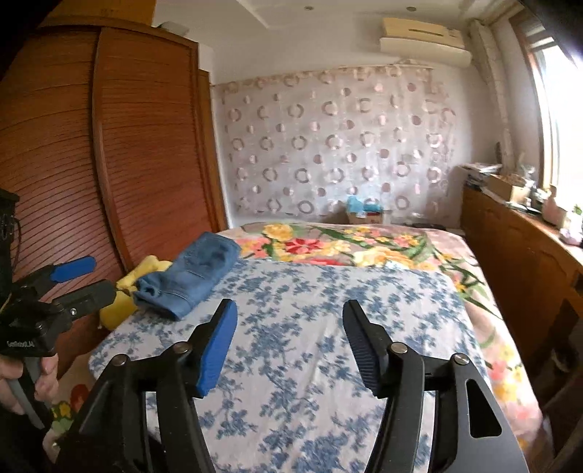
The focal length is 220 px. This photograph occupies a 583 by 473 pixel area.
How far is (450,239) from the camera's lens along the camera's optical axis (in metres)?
1.194

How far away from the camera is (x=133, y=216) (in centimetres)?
77.8

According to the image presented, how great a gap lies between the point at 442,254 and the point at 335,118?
1452 millimetres

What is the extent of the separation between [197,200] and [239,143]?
1161 millimetres

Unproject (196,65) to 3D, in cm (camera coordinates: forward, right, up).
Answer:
(95.8, -54.7, 113.1)

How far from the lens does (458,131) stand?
143.6 centimetres

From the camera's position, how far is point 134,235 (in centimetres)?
79.2

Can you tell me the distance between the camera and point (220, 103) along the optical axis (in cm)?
189.3

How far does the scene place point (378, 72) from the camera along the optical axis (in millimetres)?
1438

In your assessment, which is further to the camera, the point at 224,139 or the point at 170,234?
the point at 224,139

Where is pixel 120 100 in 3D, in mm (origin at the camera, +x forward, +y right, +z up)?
(582, -668, 611)

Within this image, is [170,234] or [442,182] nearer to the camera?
[170,234]

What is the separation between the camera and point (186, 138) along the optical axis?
1.052m

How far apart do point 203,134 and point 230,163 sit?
3.387 ft

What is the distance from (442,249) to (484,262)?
0.748 metres

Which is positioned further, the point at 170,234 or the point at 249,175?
the point at 249,175

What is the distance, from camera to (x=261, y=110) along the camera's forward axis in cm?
186.3
